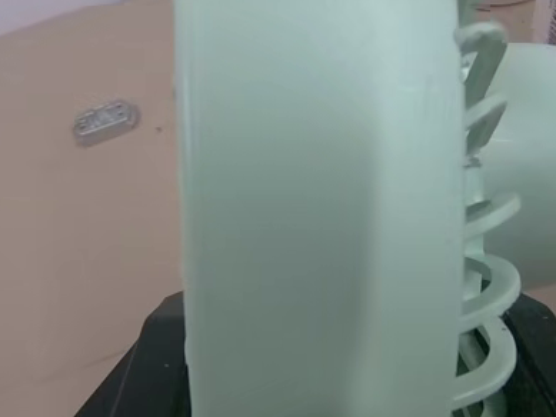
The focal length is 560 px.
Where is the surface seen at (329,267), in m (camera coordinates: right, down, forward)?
(0.005, 0.006, 0.056)

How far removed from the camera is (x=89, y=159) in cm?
43.9

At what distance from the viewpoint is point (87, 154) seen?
0.442 metres

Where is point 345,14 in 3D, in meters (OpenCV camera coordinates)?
(0.007, -0.020, 0.060)

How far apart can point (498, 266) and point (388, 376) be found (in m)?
0.021

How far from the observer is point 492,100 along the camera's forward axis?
0.227 feet

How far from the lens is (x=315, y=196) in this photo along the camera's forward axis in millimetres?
57

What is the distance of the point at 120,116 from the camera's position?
1.525 feet

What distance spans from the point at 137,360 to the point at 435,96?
0.045 meters

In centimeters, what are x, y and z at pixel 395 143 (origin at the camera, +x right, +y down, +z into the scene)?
(1.2, -0.6, 5.7)

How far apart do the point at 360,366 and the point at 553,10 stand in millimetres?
355

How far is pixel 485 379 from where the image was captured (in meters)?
0.060

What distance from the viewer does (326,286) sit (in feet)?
0.183

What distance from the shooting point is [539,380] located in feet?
0.201

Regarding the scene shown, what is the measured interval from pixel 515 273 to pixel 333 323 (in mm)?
25

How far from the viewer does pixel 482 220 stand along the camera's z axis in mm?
64

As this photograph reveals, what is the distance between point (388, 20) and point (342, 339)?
0.033 metres
